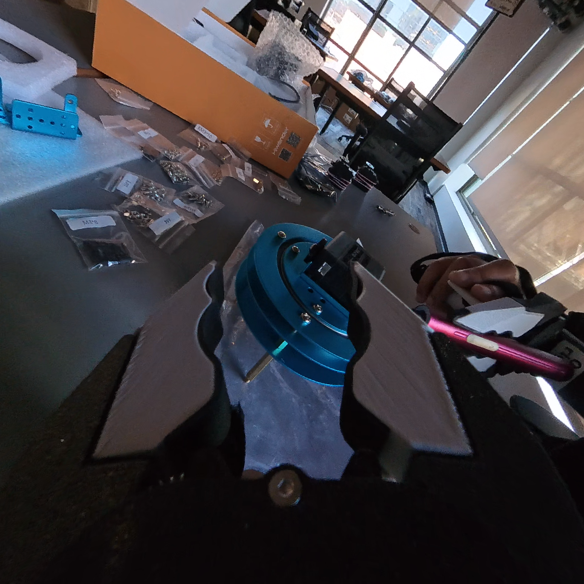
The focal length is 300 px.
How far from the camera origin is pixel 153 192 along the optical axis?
0.927 ft

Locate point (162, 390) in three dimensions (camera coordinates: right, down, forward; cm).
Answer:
(-3.1, 2.4, 7.3)

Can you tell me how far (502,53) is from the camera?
4.72 meters

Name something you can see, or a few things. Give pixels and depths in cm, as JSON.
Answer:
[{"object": "grey table", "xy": [6, 322], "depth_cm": 15.7}, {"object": "black servo block", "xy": [331, 263], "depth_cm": 17.9}, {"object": "blue round double-disc assembly", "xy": [261, 283], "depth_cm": 16.9}, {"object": "screwdriver", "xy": [508, 351], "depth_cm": 23.4}, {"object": "orange box", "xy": [202, 87], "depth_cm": 39.1}]

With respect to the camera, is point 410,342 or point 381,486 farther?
point 410,342

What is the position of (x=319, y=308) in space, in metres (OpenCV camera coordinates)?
(0.016, 0.010, 0.178)

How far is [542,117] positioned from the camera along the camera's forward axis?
12.099ft

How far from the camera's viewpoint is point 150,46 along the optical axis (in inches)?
14.26

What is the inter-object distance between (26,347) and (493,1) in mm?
3063

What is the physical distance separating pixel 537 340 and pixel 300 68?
0.60 m

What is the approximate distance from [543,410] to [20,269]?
34.21 inches

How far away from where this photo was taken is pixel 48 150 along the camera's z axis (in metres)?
0.24

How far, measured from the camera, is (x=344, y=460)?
0.693 feet

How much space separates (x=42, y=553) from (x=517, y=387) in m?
1.62

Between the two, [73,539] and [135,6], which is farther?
[135,6]

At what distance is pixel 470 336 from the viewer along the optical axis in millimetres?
218

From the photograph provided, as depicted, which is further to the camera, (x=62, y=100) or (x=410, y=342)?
(x=62, y=100)

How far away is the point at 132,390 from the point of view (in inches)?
2.86
